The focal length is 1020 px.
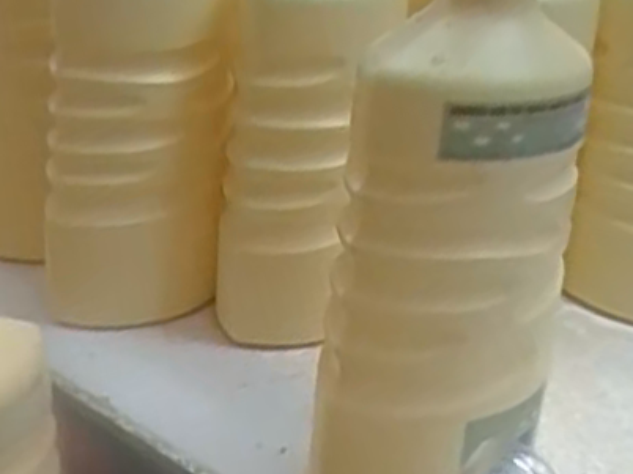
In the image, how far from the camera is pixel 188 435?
0.43 m

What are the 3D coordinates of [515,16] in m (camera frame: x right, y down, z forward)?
(0.066, -0.073, 0.337)

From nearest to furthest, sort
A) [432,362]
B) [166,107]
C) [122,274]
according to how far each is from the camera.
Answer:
[432,362]
[166,107]
[122,274]

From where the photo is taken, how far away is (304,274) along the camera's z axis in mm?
480

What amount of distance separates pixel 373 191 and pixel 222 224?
167mm

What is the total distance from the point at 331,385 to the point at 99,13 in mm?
199

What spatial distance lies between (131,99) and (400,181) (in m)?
0.16

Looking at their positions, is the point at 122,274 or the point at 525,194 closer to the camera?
the point at 525,194

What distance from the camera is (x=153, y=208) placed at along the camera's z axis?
464 millimetres

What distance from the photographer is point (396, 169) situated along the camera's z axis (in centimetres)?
32.8

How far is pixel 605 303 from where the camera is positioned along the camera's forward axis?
527 millimetres

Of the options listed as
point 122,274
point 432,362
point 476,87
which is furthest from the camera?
point 122,274

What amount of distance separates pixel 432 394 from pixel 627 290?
0.674 ft

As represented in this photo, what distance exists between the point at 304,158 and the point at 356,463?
0.467 feet

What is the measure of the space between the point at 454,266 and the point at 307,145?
0.426ft

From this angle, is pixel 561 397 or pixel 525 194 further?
pixel 561 397

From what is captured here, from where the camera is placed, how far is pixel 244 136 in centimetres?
45.2

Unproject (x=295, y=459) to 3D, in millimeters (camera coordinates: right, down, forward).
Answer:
(-9, 90, 420)

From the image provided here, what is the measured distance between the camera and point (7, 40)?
0.49 metres

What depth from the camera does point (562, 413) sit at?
460mm

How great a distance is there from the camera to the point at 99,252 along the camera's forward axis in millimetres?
482

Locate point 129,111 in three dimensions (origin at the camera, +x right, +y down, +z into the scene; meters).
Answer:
(-0.082, -0.055, 0.439)

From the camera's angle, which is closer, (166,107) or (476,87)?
(476,87)
